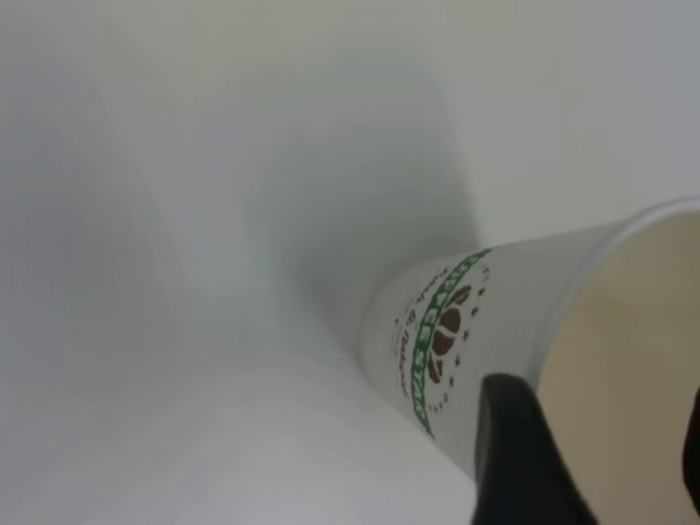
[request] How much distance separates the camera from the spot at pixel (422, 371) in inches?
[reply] about 6.8 in
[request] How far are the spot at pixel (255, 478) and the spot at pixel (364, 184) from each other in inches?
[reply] about 4.6 in
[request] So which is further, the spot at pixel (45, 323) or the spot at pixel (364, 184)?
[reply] the spot at pixel (364, 184)
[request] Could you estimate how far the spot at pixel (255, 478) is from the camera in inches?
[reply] about 9.5 in
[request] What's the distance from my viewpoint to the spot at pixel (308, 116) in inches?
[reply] about 9.8 in
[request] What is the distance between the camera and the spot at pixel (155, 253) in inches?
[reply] about 9.0 in
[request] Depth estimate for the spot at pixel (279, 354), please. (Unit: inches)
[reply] about 9.6 in
